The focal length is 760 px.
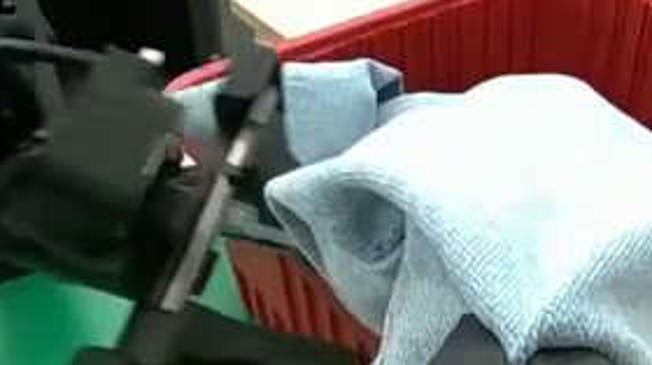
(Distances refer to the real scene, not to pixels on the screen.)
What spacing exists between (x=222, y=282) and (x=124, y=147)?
1.489 feet

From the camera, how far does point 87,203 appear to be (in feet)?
0.902

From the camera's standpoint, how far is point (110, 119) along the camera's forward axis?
0.274 metres

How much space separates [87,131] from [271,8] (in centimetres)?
93.8

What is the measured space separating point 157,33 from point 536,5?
2.230 meters

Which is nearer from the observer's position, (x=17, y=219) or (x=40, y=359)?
(x=17, y=219)

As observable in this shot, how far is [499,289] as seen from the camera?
0.315 ft

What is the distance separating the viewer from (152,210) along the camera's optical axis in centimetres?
30.1

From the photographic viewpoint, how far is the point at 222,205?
328 millimetres

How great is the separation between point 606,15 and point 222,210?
0.514 m

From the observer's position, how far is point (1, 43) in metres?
0.288

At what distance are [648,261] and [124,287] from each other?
24.5 cm

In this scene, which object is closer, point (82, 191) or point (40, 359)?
point (82, 191)

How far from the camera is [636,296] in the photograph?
98 millimetres

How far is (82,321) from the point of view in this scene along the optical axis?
0.700 meters

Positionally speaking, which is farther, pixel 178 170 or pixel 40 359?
pixel 40 359

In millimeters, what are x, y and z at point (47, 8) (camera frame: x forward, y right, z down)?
(2596, -878, -555)

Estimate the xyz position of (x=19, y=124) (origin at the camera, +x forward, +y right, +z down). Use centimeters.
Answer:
(31.3, -11.7, -2.2)

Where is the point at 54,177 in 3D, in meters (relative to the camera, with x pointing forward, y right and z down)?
(0.270, -0.090, -0.001)

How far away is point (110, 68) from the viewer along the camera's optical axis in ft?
0.913

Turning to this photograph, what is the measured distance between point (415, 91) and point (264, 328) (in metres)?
0.400
